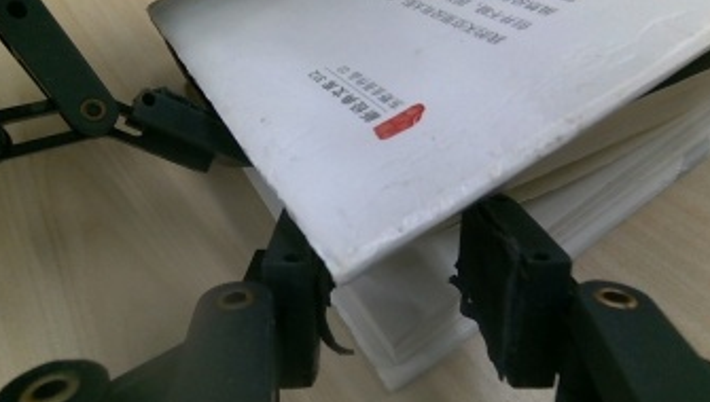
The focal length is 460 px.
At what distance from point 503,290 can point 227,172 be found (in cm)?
11.9

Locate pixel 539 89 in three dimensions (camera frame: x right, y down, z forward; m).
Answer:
(0.030, -0.018, 0.074)

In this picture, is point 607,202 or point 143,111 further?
point 607,202

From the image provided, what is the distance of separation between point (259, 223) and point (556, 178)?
0.10 metres

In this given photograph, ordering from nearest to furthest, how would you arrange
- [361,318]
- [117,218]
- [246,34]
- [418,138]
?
[418,138], [246,34], [361,318], [117,218]

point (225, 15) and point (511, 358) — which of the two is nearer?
point (511, 358)

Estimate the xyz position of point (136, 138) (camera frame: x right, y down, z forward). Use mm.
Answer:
(-63, -18, 133)

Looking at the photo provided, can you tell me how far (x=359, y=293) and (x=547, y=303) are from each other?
77 mm

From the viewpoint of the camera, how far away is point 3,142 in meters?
0.12

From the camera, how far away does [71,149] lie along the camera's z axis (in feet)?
0.59

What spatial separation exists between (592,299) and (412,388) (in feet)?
0.24

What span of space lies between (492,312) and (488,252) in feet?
0.03

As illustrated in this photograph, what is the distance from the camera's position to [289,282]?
7.0cm

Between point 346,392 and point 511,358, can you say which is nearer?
point 511,358

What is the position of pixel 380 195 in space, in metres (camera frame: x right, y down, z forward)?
(0.004, -0.001, 0.067)

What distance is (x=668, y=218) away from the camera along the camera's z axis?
142mm

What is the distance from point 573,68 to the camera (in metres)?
0.07

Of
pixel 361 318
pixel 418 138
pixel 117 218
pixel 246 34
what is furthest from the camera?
pixel 117 218

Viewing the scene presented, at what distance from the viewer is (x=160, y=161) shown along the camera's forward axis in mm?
173

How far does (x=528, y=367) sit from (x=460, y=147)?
1.46 inches

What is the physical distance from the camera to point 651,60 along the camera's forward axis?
0.241 ft

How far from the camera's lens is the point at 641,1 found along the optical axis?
3.25 inches

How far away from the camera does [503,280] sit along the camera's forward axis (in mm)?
76
